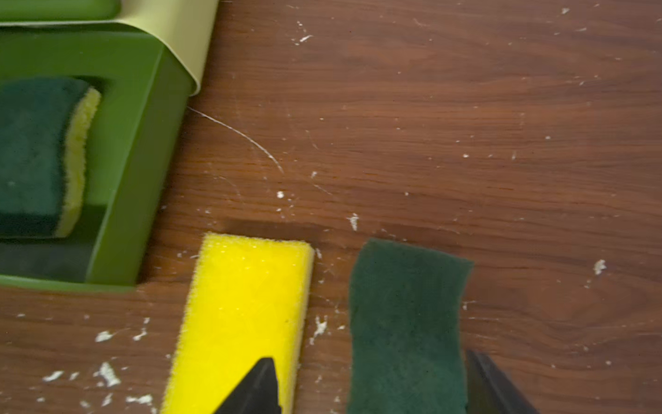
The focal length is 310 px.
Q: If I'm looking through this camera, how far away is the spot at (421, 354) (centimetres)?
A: The spot at (421, 354) is at a depth of 18.2 cm.
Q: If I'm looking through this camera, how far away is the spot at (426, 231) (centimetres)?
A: The spot at (426, 231) is at a depth of 23.1 cm.
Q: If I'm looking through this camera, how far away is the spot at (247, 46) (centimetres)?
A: The spot at (247, 46) is at a depth of 29.3 cm.
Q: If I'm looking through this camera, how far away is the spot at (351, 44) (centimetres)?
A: The spot at (351, 44) is at a depth of 28.8 cm.
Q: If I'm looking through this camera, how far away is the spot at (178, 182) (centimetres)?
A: The spot at (178, 182) is at a depth of 26.0 cm.
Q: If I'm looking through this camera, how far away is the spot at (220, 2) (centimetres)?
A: The spot at (220, 2) is at a depth of 31.9 cm.
